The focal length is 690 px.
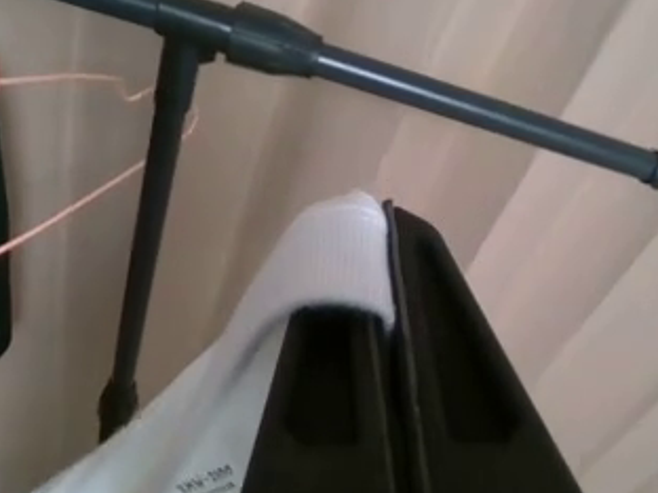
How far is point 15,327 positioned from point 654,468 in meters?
1.036

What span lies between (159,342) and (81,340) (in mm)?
119

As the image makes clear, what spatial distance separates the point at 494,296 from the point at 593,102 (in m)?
0.290

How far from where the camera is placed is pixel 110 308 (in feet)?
3.114

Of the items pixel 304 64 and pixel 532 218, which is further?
pixel 532 218

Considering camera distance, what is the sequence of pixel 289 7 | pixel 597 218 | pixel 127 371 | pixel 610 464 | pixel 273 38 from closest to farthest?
pixel 273 38 → pixel 127 371 → pixel 289 7 → pixel 597 218 → pixel 610 464

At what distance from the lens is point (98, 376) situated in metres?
1.060

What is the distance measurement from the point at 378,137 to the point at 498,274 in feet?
0.831

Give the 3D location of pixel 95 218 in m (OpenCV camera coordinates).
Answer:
(-0.286, -0.035, 0.846)

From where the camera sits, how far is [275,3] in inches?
26.42

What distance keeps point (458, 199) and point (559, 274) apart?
17.9cm

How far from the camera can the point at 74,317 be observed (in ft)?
3.186

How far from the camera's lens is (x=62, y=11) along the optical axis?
671mm

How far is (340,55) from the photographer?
38.9 cm

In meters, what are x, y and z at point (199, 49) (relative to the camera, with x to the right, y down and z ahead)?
(-0.072, -0.110, 0.387)

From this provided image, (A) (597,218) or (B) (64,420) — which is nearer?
(A) (597,218)

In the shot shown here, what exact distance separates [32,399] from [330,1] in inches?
31.80

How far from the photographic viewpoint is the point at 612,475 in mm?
1164

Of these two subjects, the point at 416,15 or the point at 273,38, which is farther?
the point at 416,15

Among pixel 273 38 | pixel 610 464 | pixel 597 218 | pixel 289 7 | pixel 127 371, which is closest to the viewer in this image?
pixel 273 38

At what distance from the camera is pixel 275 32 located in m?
0.378

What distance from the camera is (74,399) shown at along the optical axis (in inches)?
43.83

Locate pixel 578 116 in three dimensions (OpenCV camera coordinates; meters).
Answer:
(0.255, -0.132, 0.704)
